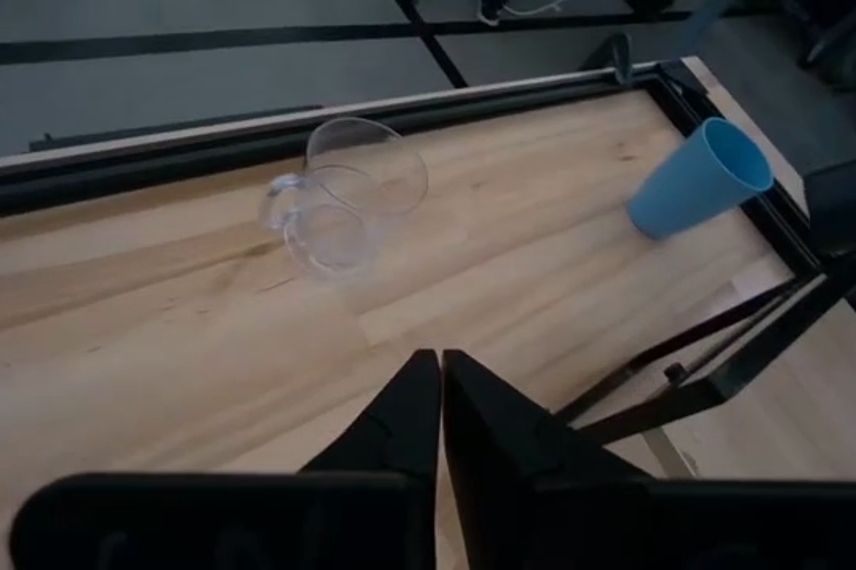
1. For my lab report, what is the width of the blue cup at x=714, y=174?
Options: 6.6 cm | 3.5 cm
6.6 cm
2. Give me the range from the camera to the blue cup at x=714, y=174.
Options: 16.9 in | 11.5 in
16.9 in
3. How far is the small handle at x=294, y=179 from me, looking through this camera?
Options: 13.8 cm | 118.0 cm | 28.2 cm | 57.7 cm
28.2 cm
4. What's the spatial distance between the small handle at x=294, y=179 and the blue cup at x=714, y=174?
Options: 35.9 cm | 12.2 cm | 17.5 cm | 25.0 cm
35.9 cm
